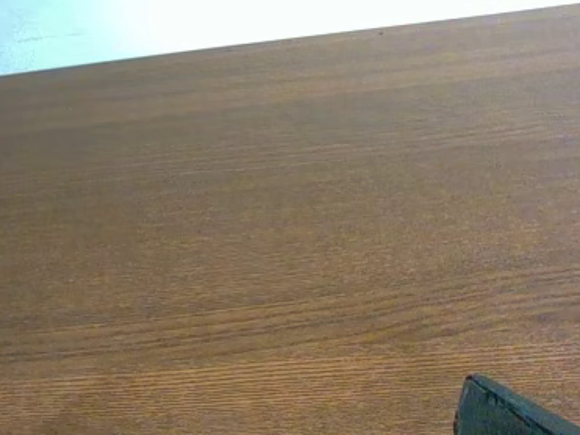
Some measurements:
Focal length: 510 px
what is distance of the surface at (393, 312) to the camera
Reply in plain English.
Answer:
Roughly 296 mm.
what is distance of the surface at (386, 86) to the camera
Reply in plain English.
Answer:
Roughly 496 mm.
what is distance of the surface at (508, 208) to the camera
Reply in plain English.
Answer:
Roughly 360 mm.
